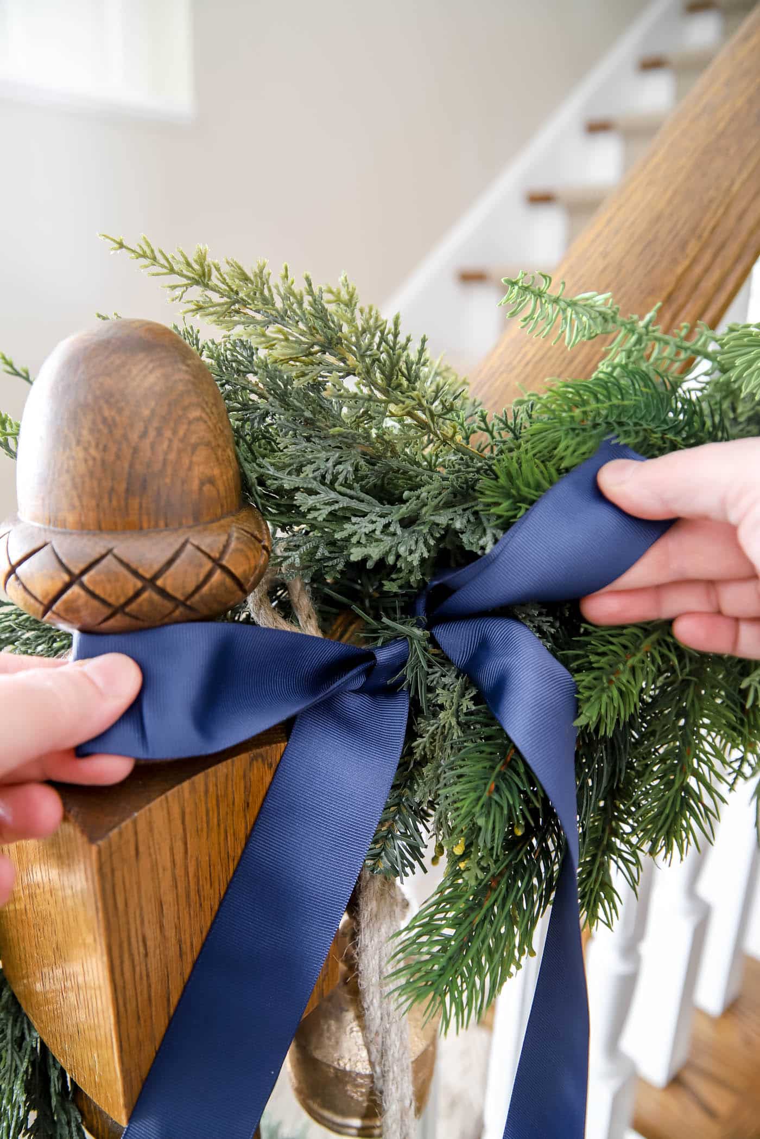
What's the spatial distance between the stair tread located at (493, 274) and the white baluster located at (668, 972)? A rough figure will do. ~1.66 m
Roughly how much farther back than the white baluster located at (668, 972) is the stair tread located at (493, 274)? A rough figure will do. ~1.29 m
Who is nearer to the camera, the spot at (88, 896) or the spot at (703, 403)? the spot at (88, 896)
How far into the scene is the pine sprig located at (602, 322), counting from the camera? A rough figure will do. ~0.60 m
Give me the range from the camera to the spot at (568, 93). A rough figure will do. ~2.60 m
Where along the depth axis is the spot at (334, 217), counting from the camera? A rough figure will do. ~2.16 m
